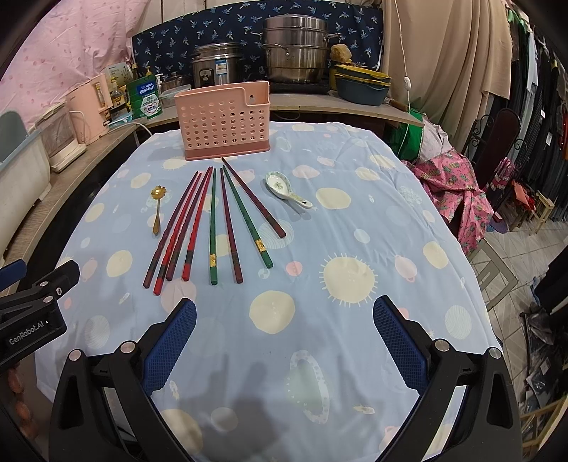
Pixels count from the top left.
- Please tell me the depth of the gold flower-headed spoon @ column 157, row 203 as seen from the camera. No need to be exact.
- Approx. 32 cm.
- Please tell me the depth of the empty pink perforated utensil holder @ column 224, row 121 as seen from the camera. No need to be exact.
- Approx. 38 cm.
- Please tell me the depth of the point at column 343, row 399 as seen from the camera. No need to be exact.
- Approx. 16 cm.
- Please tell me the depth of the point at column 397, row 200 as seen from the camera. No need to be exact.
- Approx. 34 cm.
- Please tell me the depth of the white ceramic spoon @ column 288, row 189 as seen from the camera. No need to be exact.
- Approx. 35 cm.
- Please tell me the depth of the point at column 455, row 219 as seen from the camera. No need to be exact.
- Approx. 69 cm.
